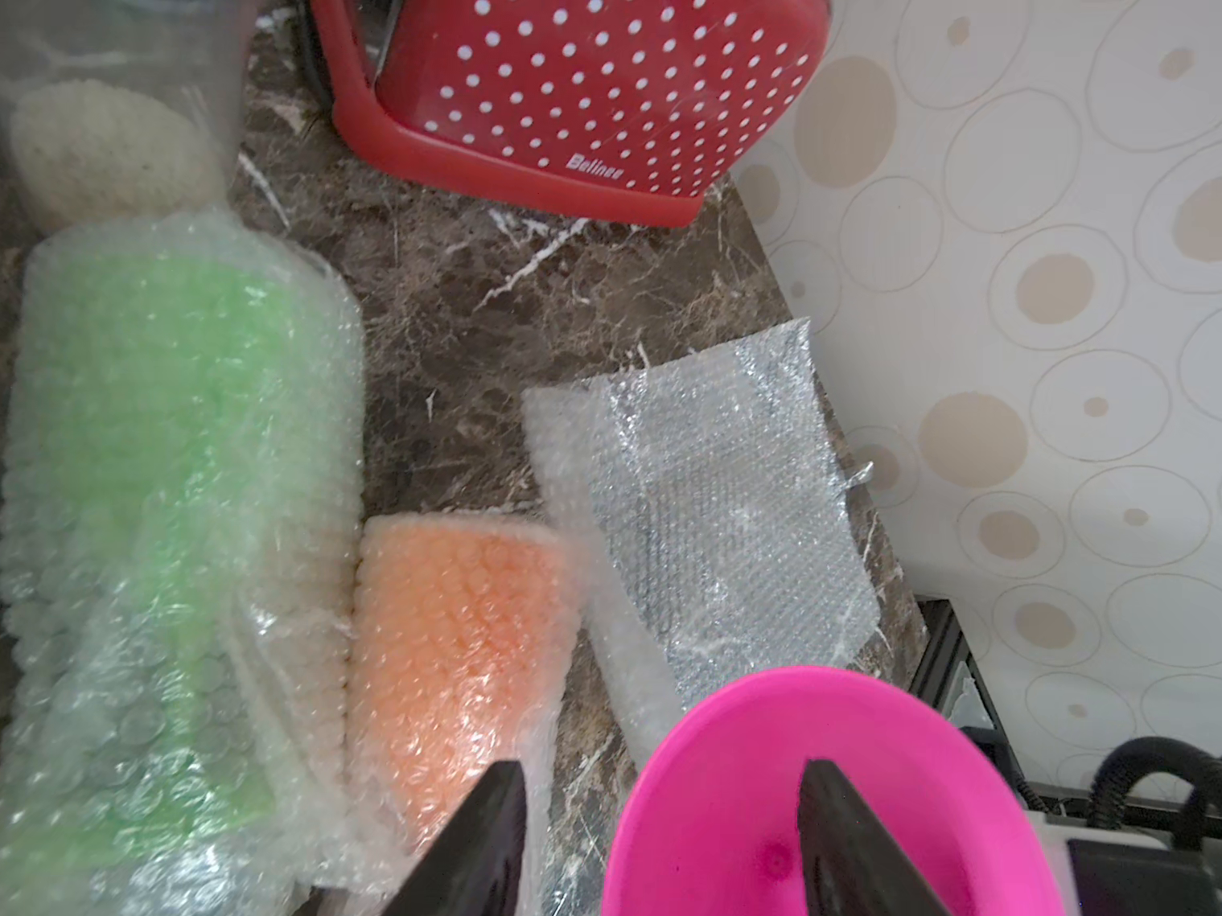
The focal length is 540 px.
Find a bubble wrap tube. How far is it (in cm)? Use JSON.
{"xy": [467, 591], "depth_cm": 21.2}
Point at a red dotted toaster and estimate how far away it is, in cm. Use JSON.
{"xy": [585, 108], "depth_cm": 30.4}
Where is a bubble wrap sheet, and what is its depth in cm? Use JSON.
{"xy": [687, 470], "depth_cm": 42.4}
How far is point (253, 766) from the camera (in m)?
0.169
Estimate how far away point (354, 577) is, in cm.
21.1
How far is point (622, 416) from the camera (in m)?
0.392
